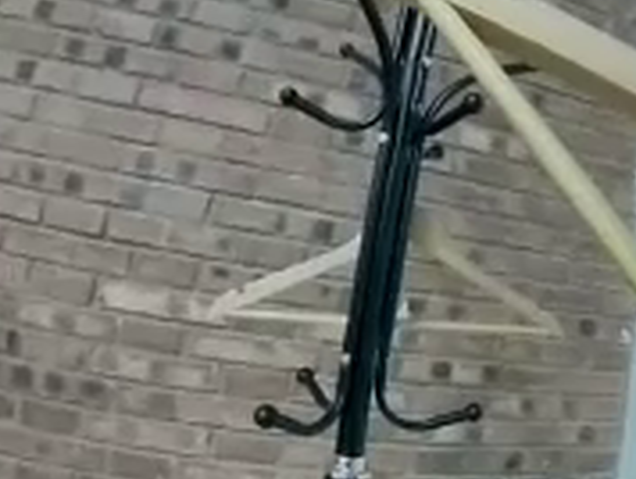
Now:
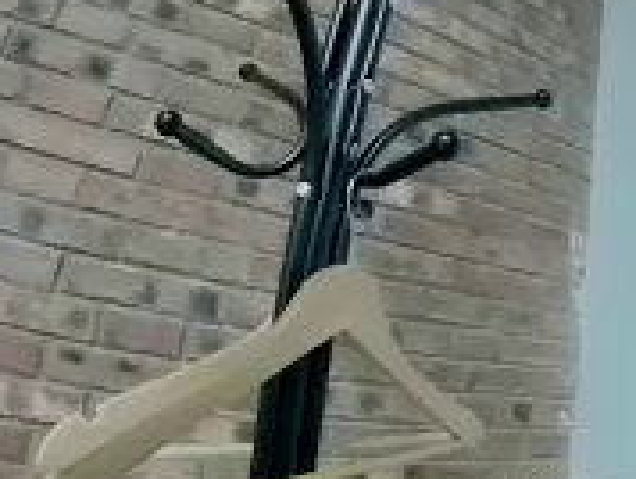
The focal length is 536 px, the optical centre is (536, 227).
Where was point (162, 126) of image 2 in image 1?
[283, 97]
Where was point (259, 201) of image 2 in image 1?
[362, 149]
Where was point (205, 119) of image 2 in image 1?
[318, 87]
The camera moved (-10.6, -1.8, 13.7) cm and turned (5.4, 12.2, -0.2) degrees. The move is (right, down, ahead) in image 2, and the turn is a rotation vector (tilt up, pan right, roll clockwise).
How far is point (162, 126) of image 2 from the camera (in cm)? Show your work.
In image 1: (283, 97)
Lens distortion: too large to triangulate
Depth ≈ 34.6 cm
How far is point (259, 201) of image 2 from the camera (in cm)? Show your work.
In image 1: (362, 149)
Lens distortion: too large to triangulate
Depth ≈ 74.0 cm
